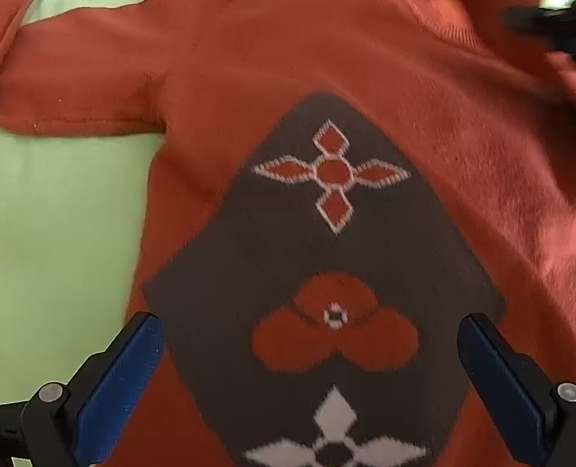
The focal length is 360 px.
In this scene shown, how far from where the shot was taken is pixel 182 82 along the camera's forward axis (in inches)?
8.08

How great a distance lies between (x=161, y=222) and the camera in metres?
0.173

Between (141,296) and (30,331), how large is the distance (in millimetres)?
65

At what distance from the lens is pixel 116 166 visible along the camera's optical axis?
19.1cm

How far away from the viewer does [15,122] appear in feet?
0.678

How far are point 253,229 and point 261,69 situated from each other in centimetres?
10.9

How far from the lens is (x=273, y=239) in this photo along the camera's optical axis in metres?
0.167

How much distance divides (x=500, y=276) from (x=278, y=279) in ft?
0.351

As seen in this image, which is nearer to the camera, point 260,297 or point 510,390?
point 510,390

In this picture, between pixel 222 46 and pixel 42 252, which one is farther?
pixel 222 46

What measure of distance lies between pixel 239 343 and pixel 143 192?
0.096m

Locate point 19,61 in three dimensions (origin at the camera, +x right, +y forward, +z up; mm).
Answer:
(-255, 241, 153)

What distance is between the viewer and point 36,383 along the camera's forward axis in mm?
131

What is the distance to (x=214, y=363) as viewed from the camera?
0.463ft

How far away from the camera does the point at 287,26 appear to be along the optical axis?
242 millimetres

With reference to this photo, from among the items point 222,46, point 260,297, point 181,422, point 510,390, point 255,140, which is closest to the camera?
point 510,390

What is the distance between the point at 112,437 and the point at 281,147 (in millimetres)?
152

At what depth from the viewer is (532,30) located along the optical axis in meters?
0.197

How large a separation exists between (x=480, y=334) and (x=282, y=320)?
8.3 cm

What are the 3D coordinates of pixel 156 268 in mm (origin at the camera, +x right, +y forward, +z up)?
(-61, 161, -17)

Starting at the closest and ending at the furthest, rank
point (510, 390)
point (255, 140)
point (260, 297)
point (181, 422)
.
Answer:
point (510, 390)
point (181, 422)
point (260, 297)
point (255, 140)

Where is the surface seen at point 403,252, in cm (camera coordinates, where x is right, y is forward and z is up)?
(5.2, 15.9, -0.9)
